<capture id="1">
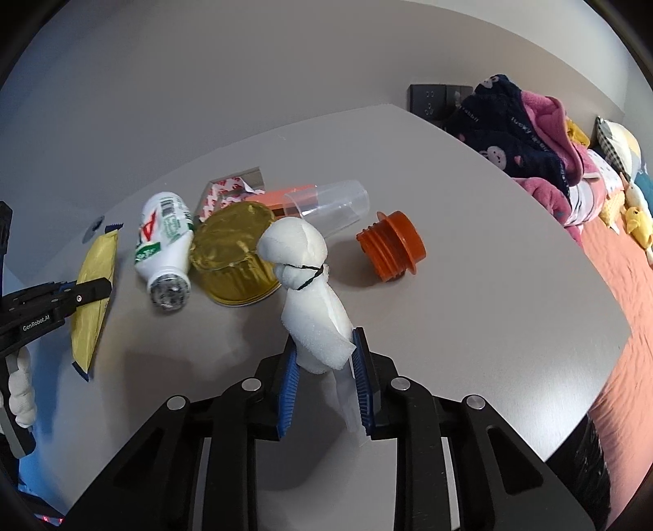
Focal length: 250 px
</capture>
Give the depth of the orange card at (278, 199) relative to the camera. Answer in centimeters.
20.3 cm
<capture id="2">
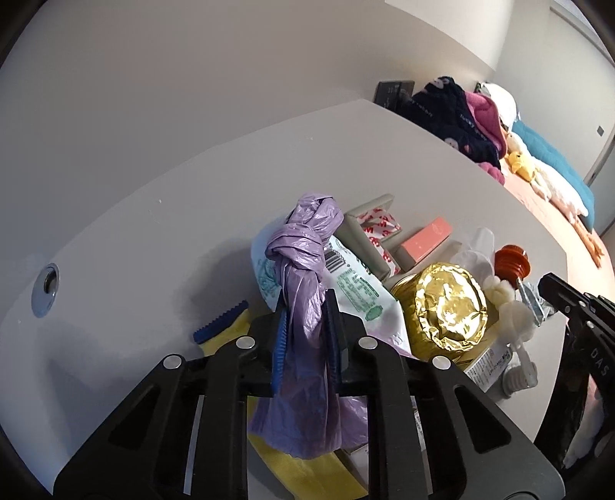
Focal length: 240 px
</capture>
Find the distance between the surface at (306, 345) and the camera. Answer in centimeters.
9.6 cm
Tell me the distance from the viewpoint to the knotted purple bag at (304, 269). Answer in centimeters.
11.2 cm
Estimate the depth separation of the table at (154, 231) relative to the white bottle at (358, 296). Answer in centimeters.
5.4 cm
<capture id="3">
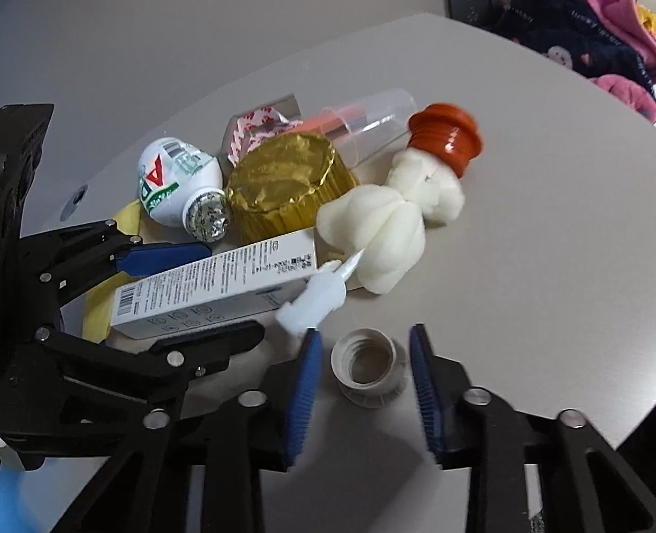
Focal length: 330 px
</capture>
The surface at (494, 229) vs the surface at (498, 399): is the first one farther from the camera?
yes
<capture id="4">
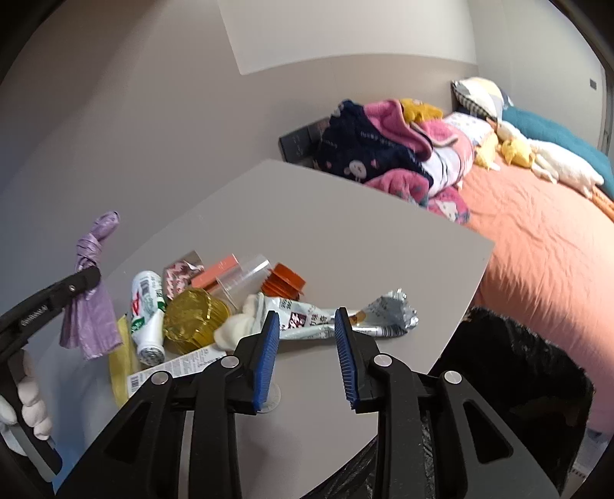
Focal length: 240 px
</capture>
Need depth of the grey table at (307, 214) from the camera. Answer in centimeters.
34.5 cm
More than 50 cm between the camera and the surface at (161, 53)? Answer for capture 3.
no
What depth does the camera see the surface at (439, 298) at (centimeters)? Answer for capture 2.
13.5 cm
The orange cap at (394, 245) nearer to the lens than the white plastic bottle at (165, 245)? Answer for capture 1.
yes
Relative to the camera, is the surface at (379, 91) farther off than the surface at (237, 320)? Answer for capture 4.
yes
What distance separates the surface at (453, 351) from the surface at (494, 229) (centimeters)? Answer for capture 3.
7.0 cm
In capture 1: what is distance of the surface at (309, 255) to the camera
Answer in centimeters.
10.2 cm
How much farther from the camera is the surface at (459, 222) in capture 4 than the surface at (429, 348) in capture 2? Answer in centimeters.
42.0 cm
